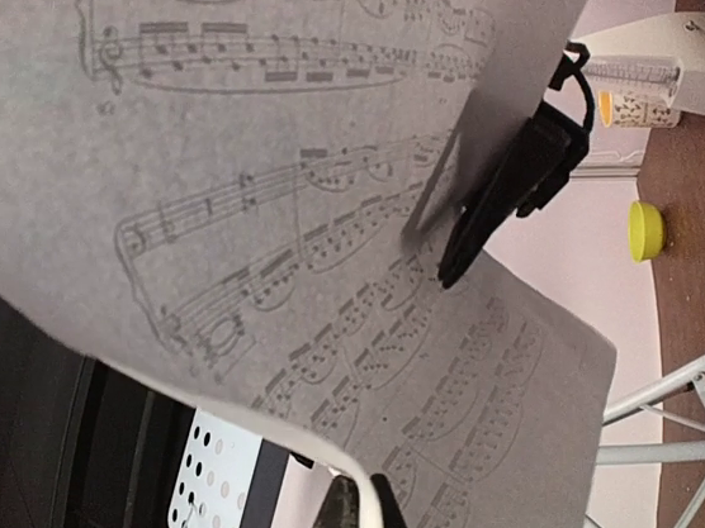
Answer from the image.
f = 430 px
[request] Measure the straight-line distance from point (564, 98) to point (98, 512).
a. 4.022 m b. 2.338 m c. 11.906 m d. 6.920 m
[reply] b.
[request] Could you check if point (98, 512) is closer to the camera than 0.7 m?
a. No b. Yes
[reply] a.
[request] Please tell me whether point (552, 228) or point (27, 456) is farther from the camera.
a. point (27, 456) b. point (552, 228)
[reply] a.
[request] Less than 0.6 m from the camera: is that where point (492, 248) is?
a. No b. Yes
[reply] a.
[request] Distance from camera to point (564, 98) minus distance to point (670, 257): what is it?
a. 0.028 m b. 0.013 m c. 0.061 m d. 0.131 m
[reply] d.
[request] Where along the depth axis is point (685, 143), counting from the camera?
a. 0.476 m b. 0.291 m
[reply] a.
